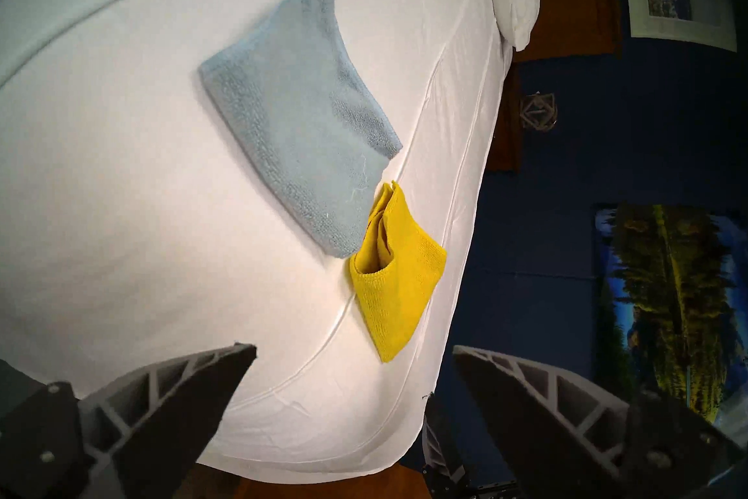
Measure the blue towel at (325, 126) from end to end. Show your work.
Real span ≈ 13.8 cm
Opposite edges: (262, 24), (372, 203)
Span in the image = √((372 − 262)² + (203 − 24)²) = 210 px
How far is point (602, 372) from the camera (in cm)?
103.3
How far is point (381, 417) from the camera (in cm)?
38.0
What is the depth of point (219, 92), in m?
0.14
